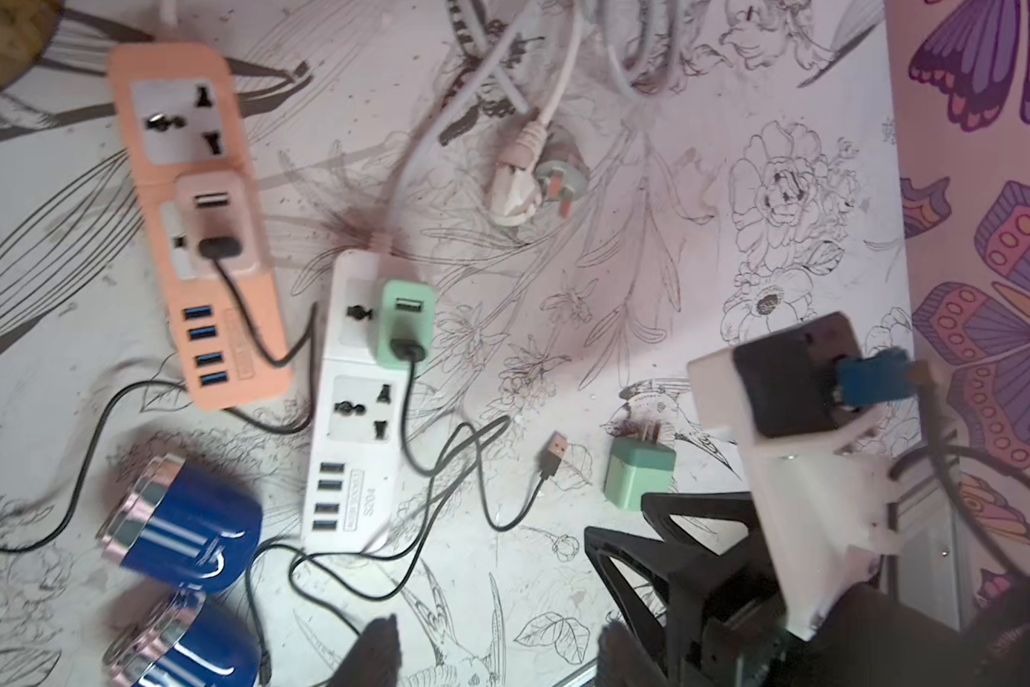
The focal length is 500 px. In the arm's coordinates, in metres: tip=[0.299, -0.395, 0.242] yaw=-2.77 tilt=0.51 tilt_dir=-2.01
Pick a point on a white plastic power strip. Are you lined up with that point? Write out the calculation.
White plastic power strip: at (353, 471)
Spot straight below the gripper: (366, 417)
Error right in the image ≈ -0.008 m
Error up in the image ≈ -0.028 m
Image right, in the arm's axes = (cos(yaw), sin(yaw)) = (cos(-2.77), sin(-2.77)) = (-0.932, -0.363)
Image up, in the arm's axes = (-sin(yaw), cos(yaw)) = (0.363, -0.932)
Move = error right · image right + error up · image up = -0.008 · (-0.932, -0.363) + (-0.028) · (0.363, -0.932) = (-0.003, 0.029) m
Goal = tip + move = (0.299, -0.395) + (-0.003, 0.029) = (0.296, -0.366) m
Distance to move = √((-0.003)² + 0.029²) = 0.029 m
Lined up (within 0.02 m)? 0.029 ≥ 0.02, so no
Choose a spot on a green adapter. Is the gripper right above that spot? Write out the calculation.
Green adapter: at (640, 462)
Spot straight below the gripper: (366, 417)
Error right in the image ≈ 0.188 m
Error up in the image ≈ -0.047 m
Image right, in the arm's axes = (cos(yaw), sin(yaw)) = (cos(-2.77), sin(-2.77)) = (-0.932, -0.363)
Image up, in the arm's axes = (-sin(yaw), cos(yaw)) = (0.363, -0.932)
Move = error right · image right + error up · image up = 0.188 · (-0.932, -0.363) + (-0.047) · (0.363, -0.932) = (-0.192, -0.024) m
Goal = tip + move = (0.299, -0.395) + (-0.192, -0.024) = (0.107, -0.419) m
Distance to move = √((-0.192)² + (-0.024)²) = 0.193 m
Lined up (within 0.02 m)? 0.193 ≥ 0.02, so no
